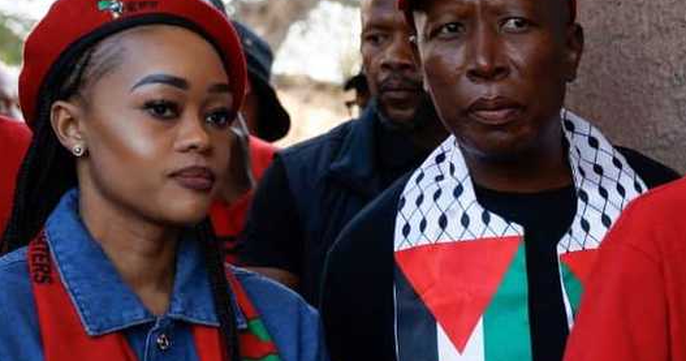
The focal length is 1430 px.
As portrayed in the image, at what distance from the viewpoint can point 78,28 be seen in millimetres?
2548

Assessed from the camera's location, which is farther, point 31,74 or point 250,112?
point 250,112

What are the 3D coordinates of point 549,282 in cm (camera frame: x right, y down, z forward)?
(37, 18, 254)

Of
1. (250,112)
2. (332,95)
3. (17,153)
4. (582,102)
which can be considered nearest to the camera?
(17,153)

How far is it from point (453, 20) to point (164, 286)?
74cm

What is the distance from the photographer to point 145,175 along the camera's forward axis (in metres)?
2.45

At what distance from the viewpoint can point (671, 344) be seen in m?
1.90

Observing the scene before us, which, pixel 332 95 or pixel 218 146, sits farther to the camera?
pixel 332 95

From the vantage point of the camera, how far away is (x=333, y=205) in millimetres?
3634

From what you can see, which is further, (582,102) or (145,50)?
(582,102)

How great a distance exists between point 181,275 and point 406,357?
0.42 meters

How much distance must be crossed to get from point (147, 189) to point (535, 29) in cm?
80

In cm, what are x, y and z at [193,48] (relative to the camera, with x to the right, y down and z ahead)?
(-26, -23, 254)

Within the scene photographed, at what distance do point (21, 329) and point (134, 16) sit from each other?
1.93 feet

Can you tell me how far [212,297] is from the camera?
2497mm

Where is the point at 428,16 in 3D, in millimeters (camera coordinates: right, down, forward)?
(167, -319, 2773)

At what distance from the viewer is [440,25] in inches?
108

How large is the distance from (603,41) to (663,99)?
316mm

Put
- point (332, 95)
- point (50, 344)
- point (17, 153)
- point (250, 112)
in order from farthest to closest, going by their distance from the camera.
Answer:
1. point (332, 95)
2. point (250, 112)
3. point (17, 153)
4. point (50, 344)

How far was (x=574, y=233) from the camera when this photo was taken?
2568 millimetres

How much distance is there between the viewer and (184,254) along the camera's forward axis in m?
2.55

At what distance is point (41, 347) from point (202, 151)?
0.42 meters

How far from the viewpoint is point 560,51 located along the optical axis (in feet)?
9.00
